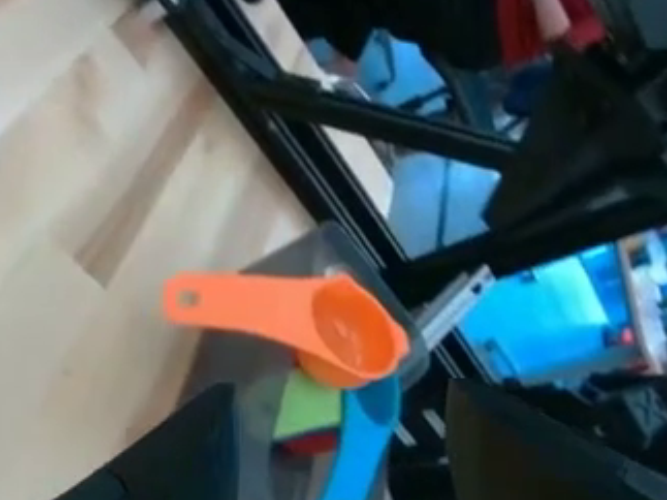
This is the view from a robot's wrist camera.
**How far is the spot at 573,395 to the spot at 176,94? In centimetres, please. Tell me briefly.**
Measured point to point, the spot at 573,395 and the spot at 176,94 are 49.1 cm apart.

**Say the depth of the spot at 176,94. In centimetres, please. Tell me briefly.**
The spot at 176,94 has a depth from the camera of 45.8 cm.

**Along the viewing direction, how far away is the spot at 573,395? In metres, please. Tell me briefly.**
Looking through the camera, the spot at 573,395 is about 0.690 m away.

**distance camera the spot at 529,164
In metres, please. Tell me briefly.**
In this image, the depth of the spot at 529,164 is roughly 0.294 m.

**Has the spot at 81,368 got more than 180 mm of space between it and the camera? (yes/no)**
yes

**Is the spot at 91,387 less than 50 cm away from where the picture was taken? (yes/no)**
yes

